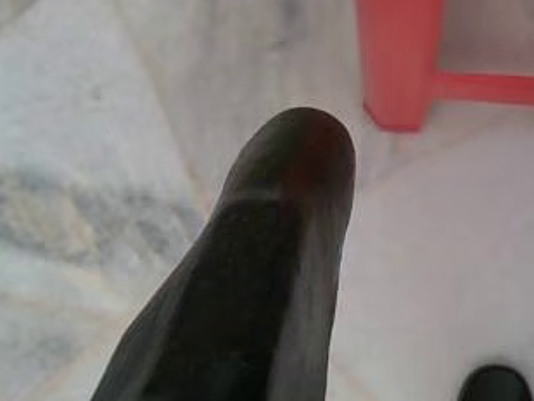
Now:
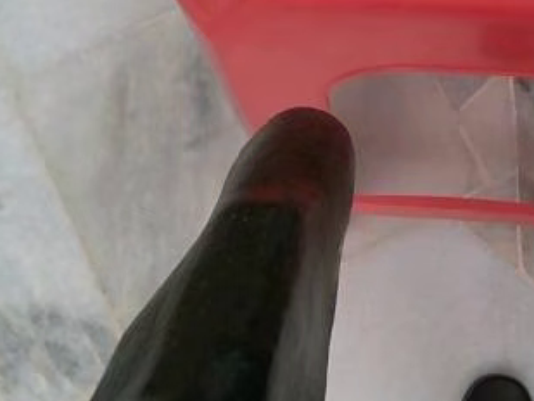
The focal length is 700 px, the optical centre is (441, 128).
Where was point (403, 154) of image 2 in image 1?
[480, 61]
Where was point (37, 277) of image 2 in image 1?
[131, 162]
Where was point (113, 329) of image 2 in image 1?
[201, 212]
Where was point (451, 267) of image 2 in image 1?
[524, 167]
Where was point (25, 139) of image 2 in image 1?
[123, 36]
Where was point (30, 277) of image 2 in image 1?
[125, 162]
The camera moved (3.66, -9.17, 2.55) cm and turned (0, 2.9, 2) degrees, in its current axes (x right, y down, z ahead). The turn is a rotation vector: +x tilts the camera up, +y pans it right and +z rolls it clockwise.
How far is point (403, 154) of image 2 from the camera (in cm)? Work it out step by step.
Same point in image 1: (480, 61)
Lens distortion: small
With the camera's turn undone = (480, 61) rotated by (0, -2.9, -2) degrees = (442, 60)
Parallax in y = 60 − 154 = -94 px
Pixels from centre = 60 − 128 = -68 px
Depth = (focal length × move down − pixels from centre × move ahead) ÷ parallax = (700 × (-9.17) − (-68) × 2.55) ÷ (-94) = (-6419 − (-173.4)) ÷ (-94) = -6245.6 ÷ (-94) = 66.4 cm
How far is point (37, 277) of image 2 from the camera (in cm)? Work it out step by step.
Same point in image 1: (131, 162)
Lens distortion: small
With the camera's turn undone = (131, 162) rotated by (0, -2.9, -2) degrees = (89, 175)
Parallax in y = 175 − 277 = -102 px
Pixels from centre = 175 − 128 = 47 px
Depth = (focal length × move down − pixels from centre × move ahead) ÷ parallax = (700 × (-9.17) − 47 × 2.55) ÷ (-102) = (-6419 − 119.85) ÷ (-102) = -6538.85 ÷ (-102) = 64.1 cm
